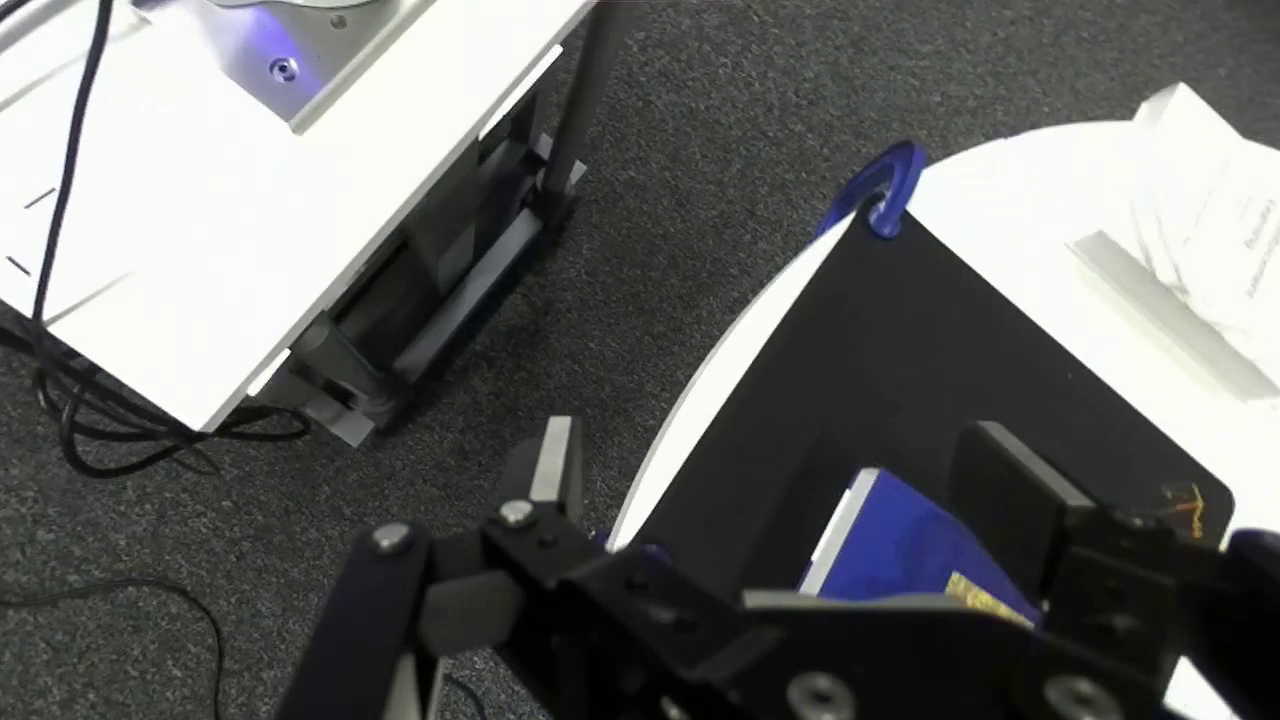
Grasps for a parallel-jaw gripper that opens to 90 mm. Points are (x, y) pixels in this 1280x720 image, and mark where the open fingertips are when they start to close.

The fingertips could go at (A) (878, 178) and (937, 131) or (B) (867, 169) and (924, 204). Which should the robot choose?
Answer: B

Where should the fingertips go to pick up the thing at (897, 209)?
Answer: [[874, 178], [914, 205]]

